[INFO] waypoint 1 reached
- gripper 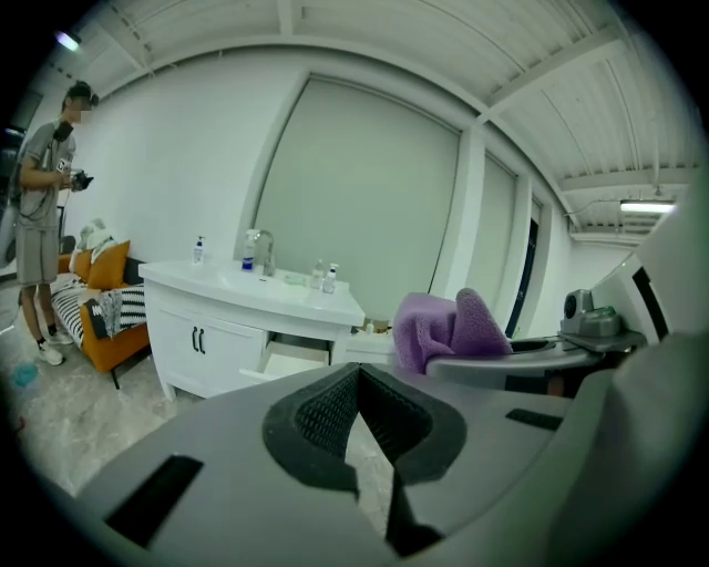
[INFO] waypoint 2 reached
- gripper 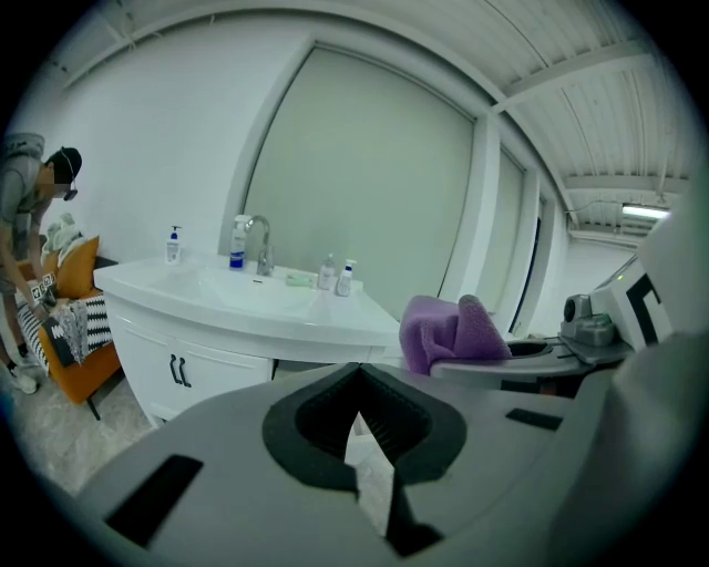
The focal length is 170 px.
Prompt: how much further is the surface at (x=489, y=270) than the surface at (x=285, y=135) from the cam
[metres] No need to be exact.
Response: about 0.69 m

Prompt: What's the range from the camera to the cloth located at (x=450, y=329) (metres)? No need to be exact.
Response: about 0.12 m

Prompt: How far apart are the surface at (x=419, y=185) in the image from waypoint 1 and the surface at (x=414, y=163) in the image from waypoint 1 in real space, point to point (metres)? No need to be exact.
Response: about 0.20 m

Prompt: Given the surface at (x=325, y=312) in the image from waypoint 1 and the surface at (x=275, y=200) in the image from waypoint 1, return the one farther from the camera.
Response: the surface at (x=275, y=200) in the image from waypoint 1

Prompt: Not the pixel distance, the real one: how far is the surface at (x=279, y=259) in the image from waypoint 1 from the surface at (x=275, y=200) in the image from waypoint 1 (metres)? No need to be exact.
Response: about 0.43 m

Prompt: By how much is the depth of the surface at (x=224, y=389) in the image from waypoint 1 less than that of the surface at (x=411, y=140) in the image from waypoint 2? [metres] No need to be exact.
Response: 0.38 m

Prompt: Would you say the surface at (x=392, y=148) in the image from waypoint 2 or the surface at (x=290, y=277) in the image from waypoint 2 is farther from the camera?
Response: the surface at (x=392, y=148) in the image from waypoint 2

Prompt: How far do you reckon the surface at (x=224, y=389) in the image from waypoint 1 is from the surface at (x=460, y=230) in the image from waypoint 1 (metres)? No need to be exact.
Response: about 1.86 m

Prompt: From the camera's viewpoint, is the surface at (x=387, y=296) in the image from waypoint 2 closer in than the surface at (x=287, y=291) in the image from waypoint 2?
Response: no

